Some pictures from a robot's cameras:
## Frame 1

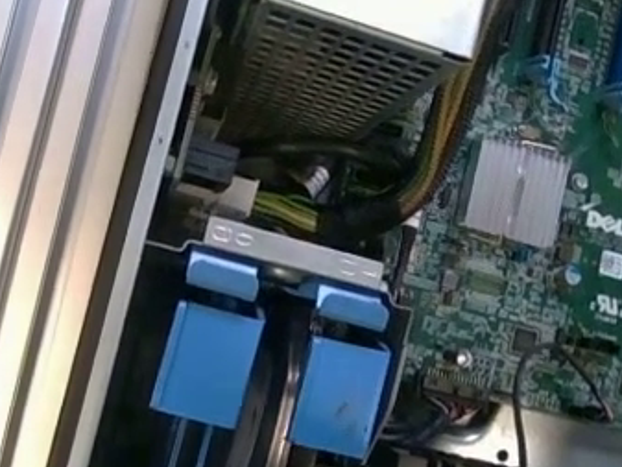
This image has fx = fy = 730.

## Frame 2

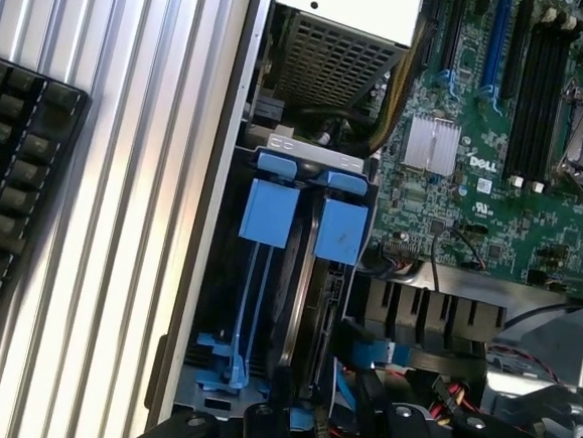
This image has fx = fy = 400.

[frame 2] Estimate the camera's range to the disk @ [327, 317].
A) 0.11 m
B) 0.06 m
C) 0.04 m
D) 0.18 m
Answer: D)
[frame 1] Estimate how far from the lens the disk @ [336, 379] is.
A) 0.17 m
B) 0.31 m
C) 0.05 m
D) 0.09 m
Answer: A)
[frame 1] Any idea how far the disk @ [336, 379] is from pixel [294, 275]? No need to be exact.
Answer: 0.03 m
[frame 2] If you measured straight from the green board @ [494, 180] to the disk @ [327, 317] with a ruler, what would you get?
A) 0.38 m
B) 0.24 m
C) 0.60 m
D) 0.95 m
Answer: B)
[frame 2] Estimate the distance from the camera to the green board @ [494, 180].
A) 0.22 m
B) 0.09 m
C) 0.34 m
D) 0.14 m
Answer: C)
